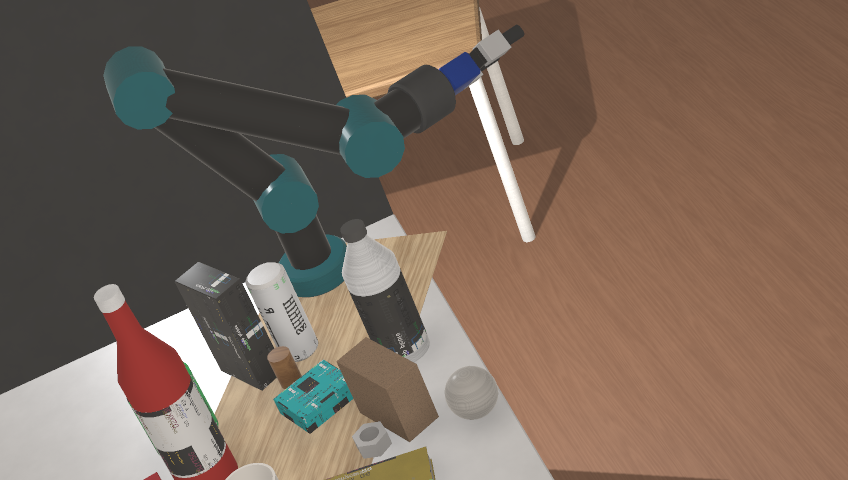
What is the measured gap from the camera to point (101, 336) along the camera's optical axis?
2330mm

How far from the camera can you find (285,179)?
2029 millimetres

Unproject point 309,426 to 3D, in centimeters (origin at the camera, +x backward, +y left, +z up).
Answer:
(-188.9, 14.1, -22.9)

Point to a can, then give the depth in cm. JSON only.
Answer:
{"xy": [281, 310], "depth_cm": 196.3}

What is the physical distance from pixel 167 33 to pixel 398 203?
1.409m

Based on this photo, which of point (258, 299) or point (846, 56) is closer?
point (258, 299)

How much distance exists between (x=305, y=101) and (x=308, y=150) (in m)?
0.352

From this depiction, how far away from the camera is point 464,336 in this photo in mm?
1951

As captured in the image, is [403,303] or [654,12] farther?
[654,12]

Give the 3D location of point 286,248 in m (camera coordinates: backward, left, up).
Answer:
(-2.105, 0.188, -0.012)

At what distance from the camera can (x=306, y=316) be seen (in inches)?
78.96

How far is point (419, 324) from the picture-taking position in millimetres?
1934

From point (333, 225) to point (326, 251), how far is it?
0.241 meters

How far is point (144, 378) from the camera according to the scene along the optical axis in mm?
1752

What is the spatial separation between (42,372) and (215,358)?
42.2 centimetres

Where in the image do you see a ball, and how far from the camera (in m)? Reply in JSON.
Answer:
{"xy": [471, 392], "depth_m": 1.781}

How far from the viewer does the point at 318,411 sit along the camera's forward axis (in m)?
1.891

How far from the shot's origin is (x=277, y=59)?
219.5 centimetres

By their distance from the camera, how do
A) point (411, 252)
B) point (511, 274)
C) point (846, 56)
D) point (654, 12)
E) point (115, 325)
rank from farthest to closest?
point (654, 12) > point (846, 56) > point (511, 274) > point (411, 252) > point (115, 325)
